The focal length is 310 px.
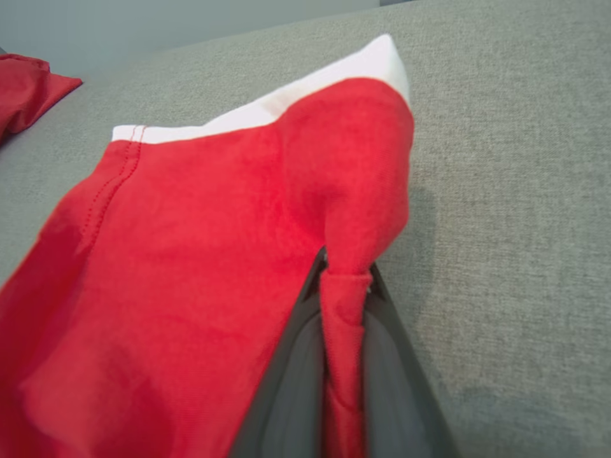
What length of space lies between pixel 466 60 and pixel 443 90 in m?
0.028

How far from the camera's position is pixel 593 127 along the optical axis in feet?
0.405

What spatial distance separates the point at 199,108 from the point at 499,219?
210mm

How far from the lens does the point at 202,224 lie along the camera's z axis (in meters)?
0.155

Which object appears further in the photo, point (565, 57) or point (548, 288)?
point (565, 57)

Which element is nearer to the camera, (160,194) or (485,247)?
(485,247)

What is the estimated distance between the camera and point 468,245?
12.1 cm

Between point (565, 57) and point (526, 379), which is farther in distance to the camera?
point (565, 57)

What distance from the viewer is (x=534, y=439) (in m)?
0.090

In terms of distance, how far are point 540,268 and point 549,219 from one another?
0.021 m

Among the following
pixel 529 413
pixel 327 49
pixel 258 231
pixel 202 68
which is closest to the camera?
pixel 529 413

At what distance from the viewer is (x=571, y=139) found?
125 mm

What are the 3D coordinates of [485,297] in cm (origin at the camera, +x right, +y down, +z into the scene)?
(6.7, 2.5, 11.1)

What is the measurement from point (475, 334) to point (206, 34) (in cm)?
65.0

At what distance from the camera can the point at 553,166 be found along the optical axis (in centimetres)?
12.2

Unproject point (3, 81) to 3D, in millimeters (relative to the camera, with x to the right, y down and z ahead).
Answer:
(-328, -161, 348)

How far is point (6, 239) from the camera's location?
0.254 m

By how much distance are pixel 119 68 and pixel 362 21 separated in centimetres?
26.6

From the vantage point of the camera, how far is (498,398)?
9.8 cm

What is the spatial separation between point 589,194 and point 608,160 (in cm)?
1.9

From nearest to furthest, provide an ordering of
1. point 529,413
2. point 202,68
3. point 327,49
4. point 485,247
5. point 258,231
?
point 529,413 < point 485,247 < point 258,231 < point 327,49 < point 202,68

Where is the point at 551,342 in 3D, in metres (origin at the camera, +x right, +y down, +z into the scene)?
(0.083, 0.039, 0.098)

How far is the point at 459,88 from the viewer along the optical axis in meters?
0.158
